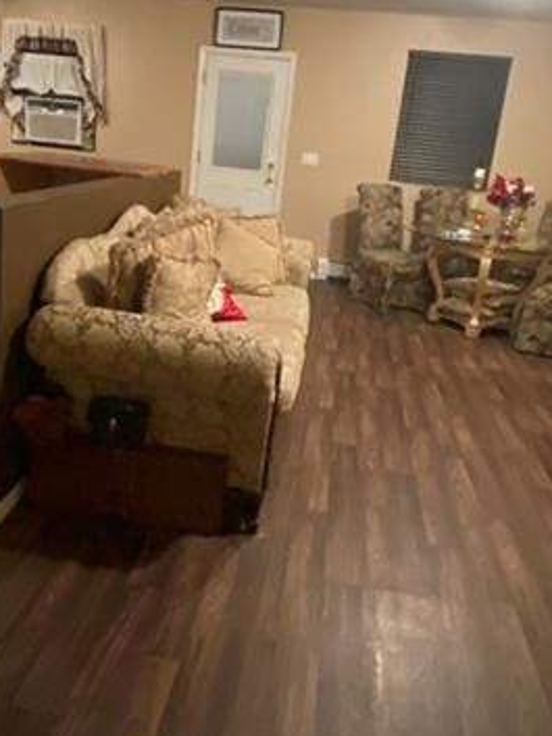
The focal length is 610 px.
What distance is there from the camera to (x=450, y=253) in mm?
5168

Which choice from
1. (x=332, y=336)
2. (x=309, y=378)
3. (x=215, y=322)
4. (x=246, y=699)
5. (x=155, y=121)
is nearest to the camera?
(x=246, y=699)

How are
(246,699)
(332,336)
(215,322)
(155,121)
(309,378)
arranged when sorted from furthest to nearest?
(155,121) > (332,336) > (309,378) > (215,322) > (246,699)

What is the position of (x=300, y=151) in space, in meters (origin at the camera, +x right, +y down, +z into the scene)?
(0.22, -2.12, 5.71)

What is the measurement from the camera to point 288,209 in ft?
19.4

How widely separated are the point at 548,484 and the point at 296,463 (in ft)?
3.67

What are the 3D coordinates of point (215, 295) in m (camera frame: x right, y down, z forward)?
(-0.30, -0.37, 2.88)

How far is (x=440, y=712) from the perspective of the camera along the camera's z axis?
1.74 metres

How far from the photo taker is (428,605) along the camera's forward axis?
209 centimetres

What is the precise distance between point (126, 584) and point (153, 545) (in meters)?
0.21

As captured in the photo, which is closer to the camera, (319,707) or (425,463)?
(319,707)

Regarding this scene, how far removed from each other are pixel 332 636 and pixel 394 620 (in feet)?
0.72

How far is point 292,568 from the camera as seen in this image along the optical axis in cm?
217

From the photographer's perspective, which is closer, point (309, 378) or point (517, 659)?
point (517, 659)

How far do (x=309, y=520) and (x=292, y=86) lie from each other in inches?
175

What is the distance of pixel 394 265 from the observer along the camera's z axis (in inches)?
202

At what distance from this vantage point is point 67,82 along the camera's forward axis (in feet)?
18.3

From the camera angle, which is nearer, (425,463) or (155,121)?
(425,463)

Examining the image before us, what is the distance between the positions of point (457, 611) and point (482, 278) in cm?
322

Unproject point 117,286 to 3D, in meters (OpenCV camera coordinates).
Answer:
(-0.62, -0.33, 2.32)

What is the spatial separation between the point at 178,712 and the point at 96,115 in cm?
550

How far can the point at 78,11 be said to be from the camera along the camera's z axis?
211 inches

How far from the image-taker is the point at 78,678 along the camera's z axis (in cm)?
166
